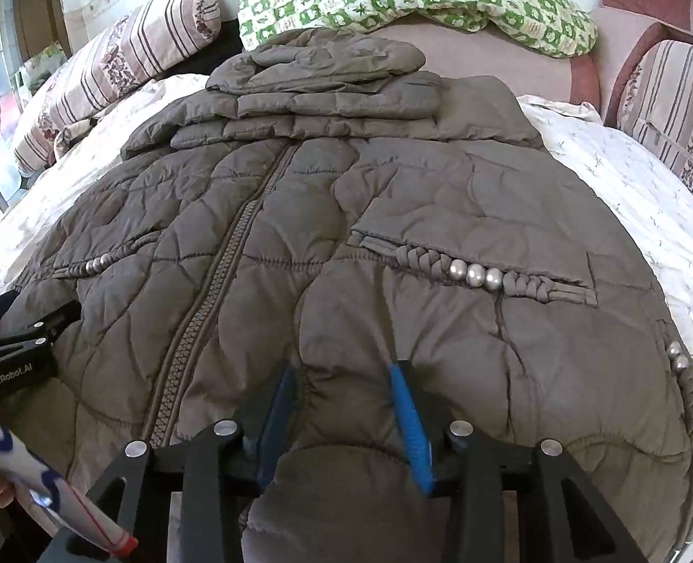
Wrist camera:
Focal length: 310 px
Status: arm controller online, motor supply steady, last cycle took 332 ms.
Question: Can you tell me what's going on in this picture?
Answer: A brownish-grey quilted jacket with beaded trim is laid out on a white cloth in front of a robot gripper, with striped and green patterned cushions or fabric behind it.

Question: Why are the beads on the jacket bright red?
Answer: They're not red; they're silvery.

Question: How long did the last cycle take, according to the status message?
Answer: The last cycle took 332 ms.

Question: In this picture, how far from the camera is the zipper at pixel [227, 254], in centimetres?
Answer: 15.8

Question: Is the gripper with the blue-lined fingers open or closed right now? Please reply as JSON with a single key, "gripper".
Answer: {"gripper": "open"}

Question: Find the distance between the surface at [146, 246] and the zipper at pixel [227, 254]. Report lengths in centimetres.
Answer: 6.8

